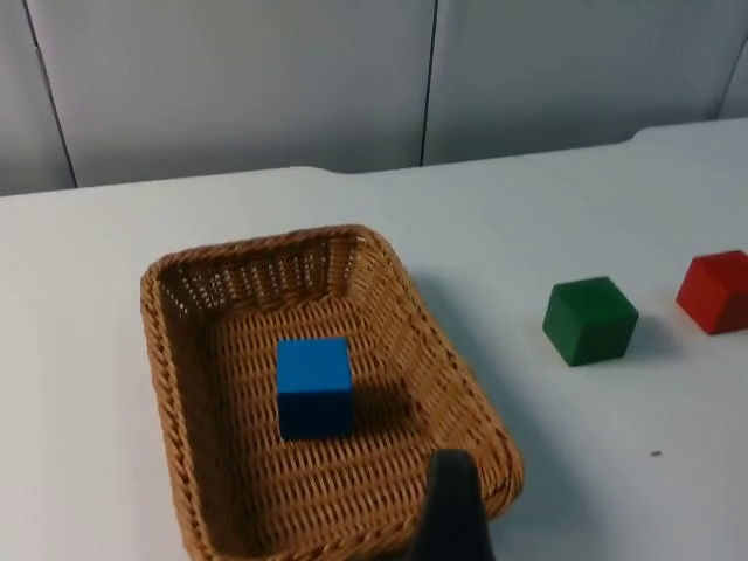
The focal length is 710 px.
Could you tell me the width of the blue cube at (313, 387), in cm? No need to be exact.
5 cm wide.
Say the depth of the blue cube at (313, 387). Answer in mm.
Estimated at 472 mm.
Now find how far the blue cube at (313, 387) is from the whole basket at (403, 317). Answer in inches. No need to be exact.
Roughly 4 in.
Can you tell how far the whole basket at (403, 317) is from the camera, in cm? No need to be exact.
Maybe 54 cm.
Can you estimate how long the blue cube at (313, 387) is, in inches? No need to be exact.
Somewhere around 3 in.
